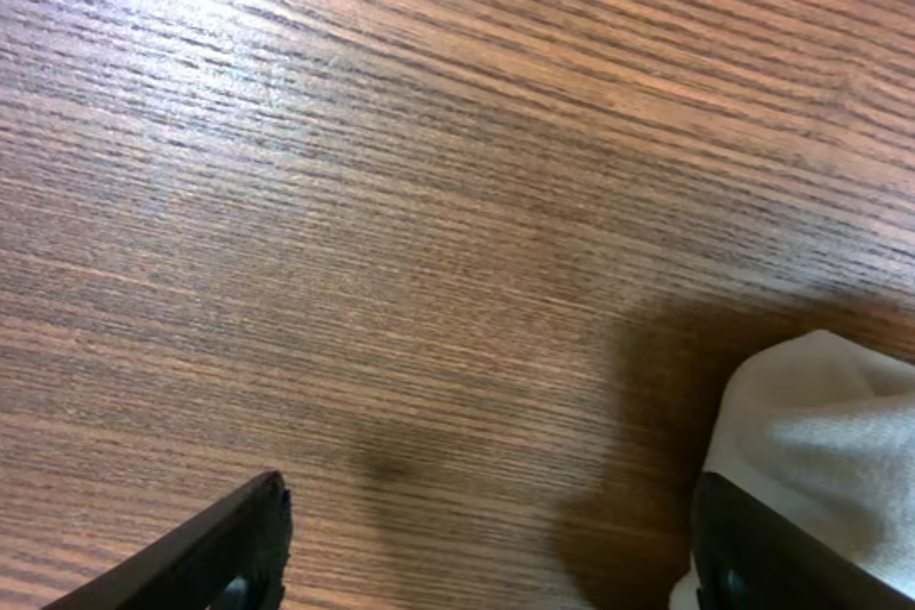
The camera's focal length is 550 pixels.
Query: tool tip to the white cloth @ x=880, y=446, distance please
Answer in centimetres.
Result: 7.5 cm.
